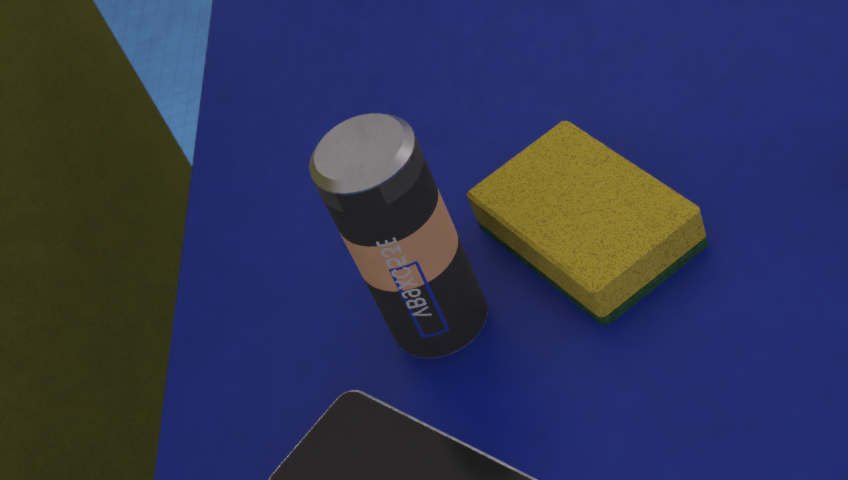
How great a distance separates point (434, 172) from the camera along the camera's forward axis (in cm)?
83.7

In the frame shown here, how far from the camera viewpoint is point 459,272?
2.316 ft

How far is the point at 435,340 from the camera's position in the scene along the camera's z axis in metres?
0.721

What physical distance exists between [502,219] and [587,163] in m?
0.056

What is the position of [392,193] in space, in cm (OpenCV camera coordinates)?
(-1.5, -2.2, 65.1)

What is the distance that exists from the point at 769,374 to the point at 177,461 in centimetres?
31.0

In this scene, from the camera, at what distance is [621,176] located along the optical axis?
29.27 inches

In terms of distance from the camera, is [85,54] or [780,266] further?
[85,54]

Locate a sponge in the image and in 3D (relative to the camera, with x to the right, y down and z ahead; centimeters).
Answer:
(588, 221), at (8.6, -1.0, 72.9)

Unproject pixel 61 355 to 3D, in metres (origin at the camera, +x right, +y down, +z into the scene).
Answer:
(-0.306, 0.098, 1.183)

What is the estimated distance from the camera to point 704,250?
0.730 metres

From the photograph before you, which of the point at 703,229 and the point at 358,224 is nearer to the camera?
the point at 358,224

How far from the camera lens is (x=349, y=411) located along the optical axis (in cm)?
71.9

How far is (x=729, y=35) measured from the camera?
838mm

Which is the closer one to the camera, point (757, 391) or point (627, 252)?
point (757, 391)

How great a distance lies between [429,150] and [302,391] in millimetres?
183

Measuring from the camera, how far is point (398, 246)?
0.672 metres
